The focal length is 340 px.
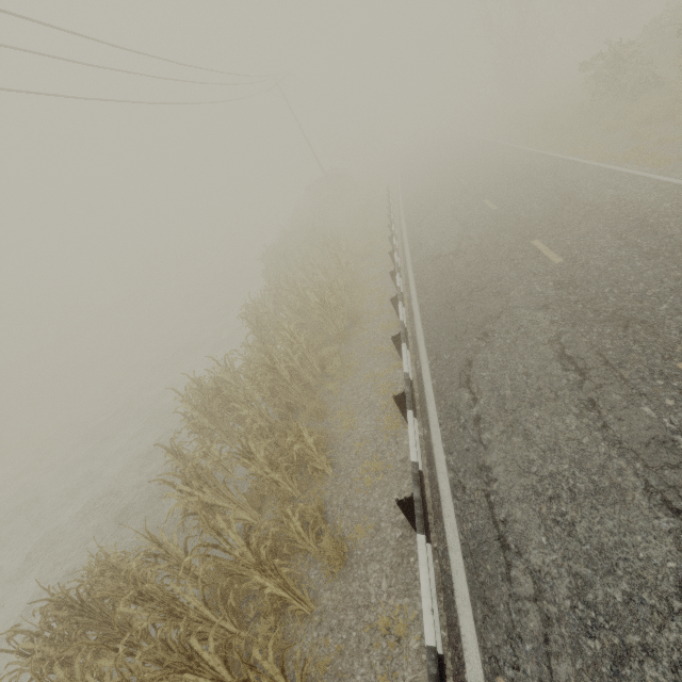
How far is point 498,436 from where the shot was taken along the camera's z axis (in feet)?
17.5

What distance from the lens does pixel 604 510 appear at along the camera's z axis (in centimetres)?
390

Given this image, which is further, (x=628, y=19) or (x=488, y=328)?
(x=628, y=19)

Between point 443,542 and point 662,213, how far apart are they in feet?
29.6

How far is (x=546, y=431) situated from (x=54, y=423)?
27.2 meters

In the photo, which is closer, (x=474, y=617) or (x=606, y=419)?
(x=474, y=617)

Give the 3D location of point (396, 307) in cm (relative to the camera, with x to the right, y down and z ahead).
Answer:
(157, -94, 959)

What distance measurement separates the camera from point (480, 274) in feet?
31.7

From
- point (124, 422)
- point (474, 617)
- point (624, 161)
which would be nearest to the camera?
point (474, 617)

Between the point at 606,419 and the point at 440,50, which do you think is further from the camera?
the point at 440,50

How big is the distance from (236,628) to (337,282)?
9997 millimetres

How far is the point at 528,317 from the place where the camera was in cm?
720

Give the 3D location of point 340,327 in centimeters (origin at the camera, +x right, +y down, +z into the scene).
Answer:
(-2, -42, 1074)

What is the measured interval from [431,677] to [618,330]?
18.9ft

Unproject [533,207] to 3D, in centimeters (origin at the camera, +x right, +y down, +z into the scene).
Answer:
(654, -455, 1160)

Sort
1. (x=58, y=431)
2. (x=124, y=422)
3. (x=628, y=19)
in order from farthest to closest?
(x=628, y=19) → (x=58, y=431) → (x=124, y=422)

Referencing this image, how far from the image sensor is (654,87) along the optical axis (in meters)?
15.7

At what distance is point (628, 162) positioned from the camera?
11547 millimetres

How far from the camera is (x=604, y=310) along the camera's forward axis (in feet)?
20.7
